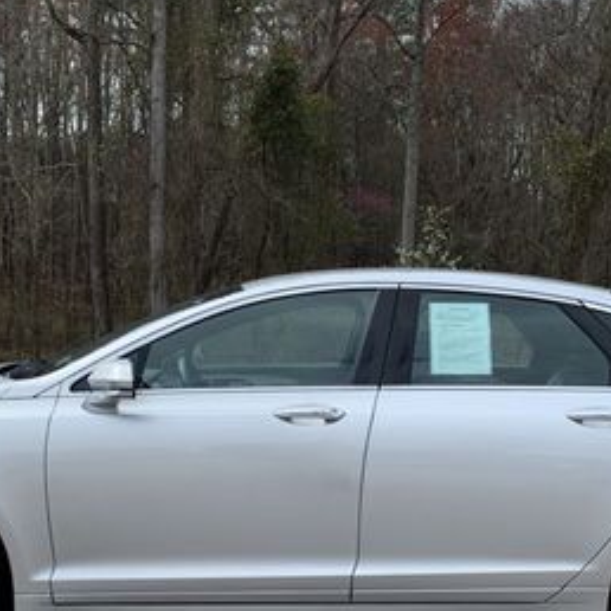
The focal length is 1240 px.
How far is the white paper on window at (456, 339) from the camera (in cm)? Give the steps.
Opposite edges: (460, 301), (460, 377)
True size ≈ 30.4 cm
Size in the image = 377 − 301 = 76 px
Depth = focal length × true size / size in the image = 1240 × 30.4 / 76 = 496.0 cm
